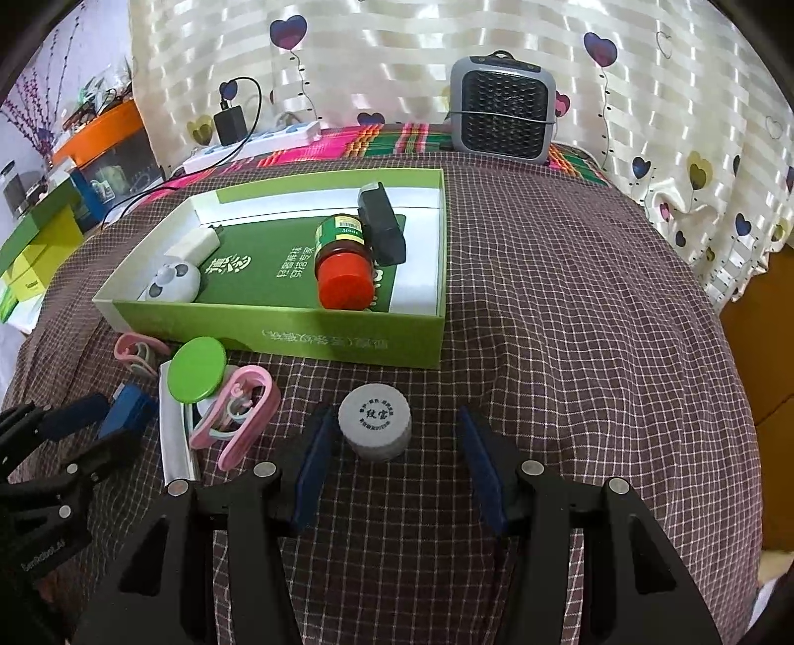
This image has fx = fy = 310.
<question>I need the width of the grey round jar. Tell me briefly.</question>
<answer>Maybe 2.5cm.</answer>
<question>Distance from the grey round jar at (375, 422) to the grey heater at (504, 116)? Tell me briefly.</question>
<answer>~32.1cm</answer>
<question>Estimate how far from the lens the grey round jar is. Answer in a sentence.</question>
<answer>The camera is 10.4cm from the grey round jar.</answer>
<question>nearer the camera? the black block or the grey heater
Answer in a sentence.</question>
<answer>It looks like the black block is nearer.</answer>
